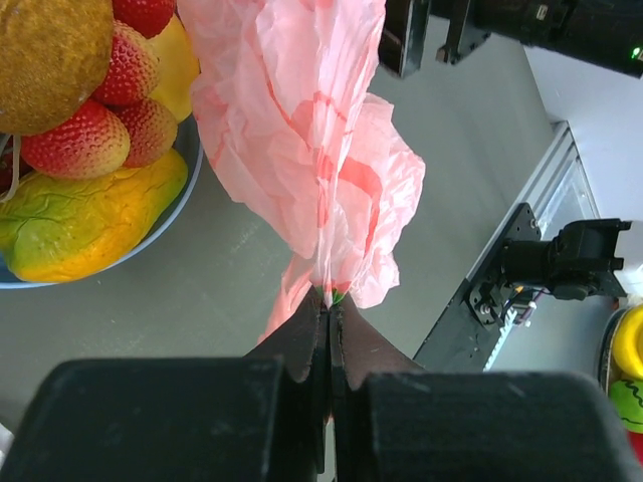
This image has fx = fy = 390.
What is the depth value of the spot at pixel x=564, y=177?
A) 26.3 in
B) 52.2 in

A)

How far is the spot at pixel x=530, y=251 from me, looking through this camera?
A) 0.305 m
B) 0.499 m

B)

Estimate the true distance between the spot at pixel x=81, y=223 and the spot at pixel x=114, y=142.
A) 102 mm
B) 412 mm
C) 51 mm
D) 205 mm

C)

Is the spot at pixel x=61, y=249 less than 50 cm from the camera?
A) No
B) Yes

B)

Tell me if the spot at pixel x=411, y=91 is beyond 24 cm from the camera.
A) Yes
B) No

A)

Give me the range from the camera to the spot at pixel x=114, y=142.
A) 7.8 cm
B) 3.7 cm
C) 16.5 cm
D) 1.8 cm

C)

